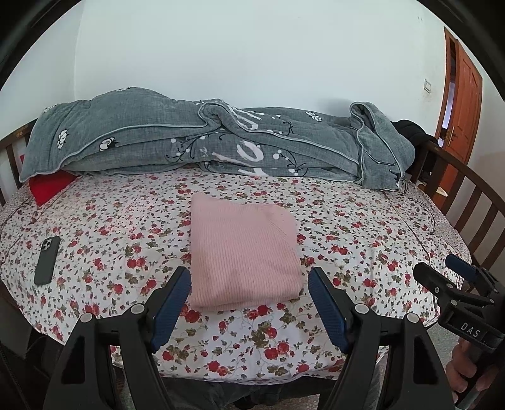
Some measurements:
(1) I'm curious how wide the pink sweater is.
a. 0.096 m b. 0.180 m
Solution: b
(2) Hey, which is nearer the camera, the grey quilt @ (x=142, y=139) or the pink sweater?
a. the grey quilt b. the pink sweater
Solution: b
(3) Find the depth of the floral bed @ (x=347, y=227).
a. 0.239 m b. 0.462 m
Solution: b
